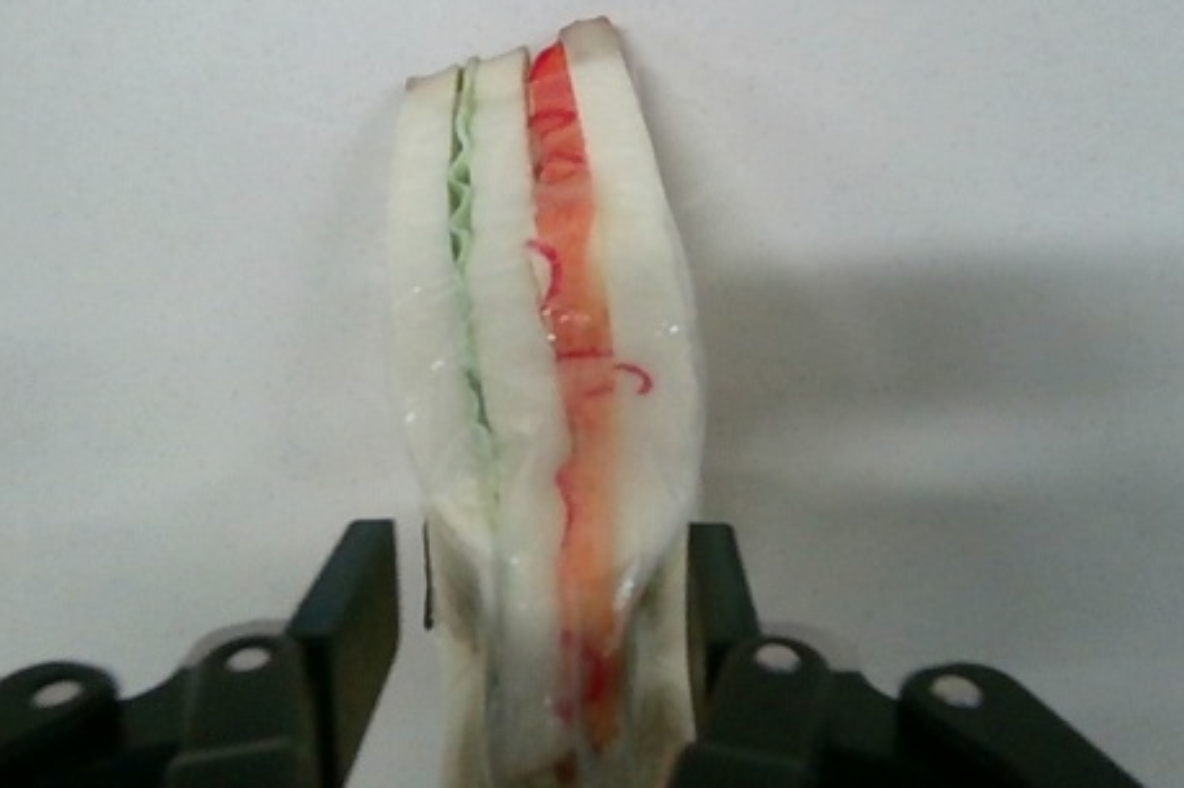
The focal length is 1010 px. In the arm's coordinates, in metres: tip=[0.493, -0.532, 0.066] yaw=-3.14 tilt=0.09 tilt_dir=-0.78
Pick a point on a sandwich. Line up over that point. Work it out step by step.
Sandwich: pixel (541, 394)
Going straight down, the gripper lands at: (545, 569)
Gap right in the picture ≈ 0.001 m
Gap up in the picture ≈ 0.031 m
Picture right, in the arm's axes = (cos(yaw), sin(yaw)) = (cos(-3.14), sin(-3.14)) = (-1.000, -0.002)
Picture up, in the arm's axes = (-sin(yaw), cos(yaw)) = (0.002, -1.000)
Move = gap right · picture right + gap up · picture up = 0.001 · (-1.000, -0.002) + 0.031 · (0.002, -1.000) = (-0.001, -0.031) m
Target = tip + move = (0.493, -0.532) + (-0.001, -0.031) = (0.492, -0.563) m
Distance to move = √((-0.001)² + (-0.031)²) = 0.031 m
Lined up to begin with (within 0.02 m)? 0.031 ≥ 0.02, so no
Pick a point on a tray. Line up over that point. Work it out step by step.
Tray: pixel (1079, 3)
Going straight down, the gripper lands at: (545, 569)
Gap right in the picture ≈ 0.104 m
Gap up in the picture ≈ 0.097 m
Picture right, in the arm's axes = (cos(yaw), sin(yaw)) = (cos(-3.14), sin(-3.14)) = (-1.000, -0.002)
Picture up, in the arm's axes = (-sin(yaw), cos(yaw)) = (0.002, -1.000)
Move = gap right · picture right + gap up · picture up = 0.104 · (-1.000, -0.002) + 0.097 · (0.002, -1.000) = (-0.104, -0.097) m
Target = tip + move = (0.493, -0.532) + (-0.104, -0.097) = (0.389, -0.629) m
Distance to move = √((-0.104)² + (-0.097)²) = 0.142 m
Lined up to begin with (within 0.02 m)? 0.142 ≥ 0.02, so no
